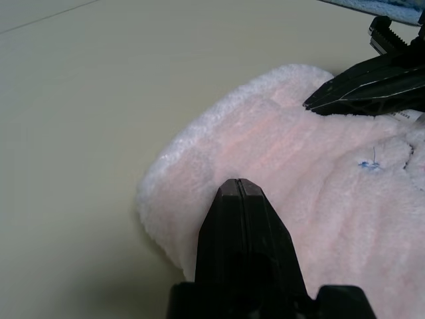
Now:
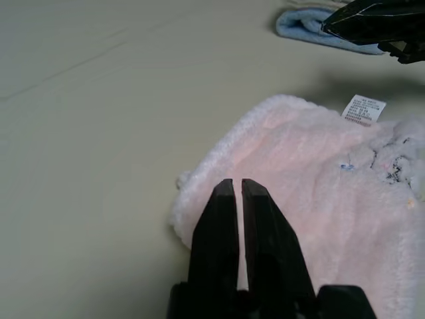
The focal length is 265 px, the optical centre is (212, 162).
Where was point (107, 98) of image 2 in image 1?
[95, 47]
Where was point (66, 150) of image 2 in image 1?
[37, 102]
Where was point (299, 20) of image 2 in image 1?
out of view
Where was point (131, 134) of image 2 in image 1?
[117, 91]
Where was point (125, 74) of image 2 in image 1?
[121, 21]
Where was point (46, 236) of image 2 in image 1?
out of view
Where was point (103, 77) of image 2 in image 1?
[95, 22]
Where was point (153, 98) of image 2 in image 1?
[149, 51]
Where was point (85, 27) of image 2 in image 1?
out of view
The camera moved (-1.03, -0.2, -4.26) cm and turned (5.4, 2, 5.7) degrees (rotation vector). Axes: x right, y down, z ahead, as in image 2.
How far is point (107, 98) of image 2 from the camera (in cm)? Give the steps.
Match in image 1: (95, 47)
Lens distortion: small
Corrected for the turn = (95, 47) rotated by (-5.4, -2, -5.7) degrees = (78, 86)
Disparity in x = 78 - 107 = -29 px
Pixels from centre = 78 - 212 = -134 px
Depth = (focal length × move right - pixels from centre × move ahead) / disparity = (265 × (-1.03) - (-134) × (-4.26)) / (-29) = (-272.95 - 570.84) / (-29) = -843.79 / (-29) = 29.1 cm
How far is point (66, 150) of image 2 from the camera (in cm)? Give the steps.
Match in image 1: (37, 102)
Lens distortion: small
Corrected for the turn = (37, 102) rotated by (-5.4, -2, -5.7) degrees = (22, 145)
Disparity in x = 22 - 66 = -44 px
Pixels from centre = 22 - 212 = -190 px
Depth = (focal length × move right - pixels from centre × move ahead) / disparity = (265 × (-1.03) - (-190) × (-4.26)) / (-44) = (-272.95 - 809.4) / (-44) = -1082.35 / (-44) = 24.6 cm
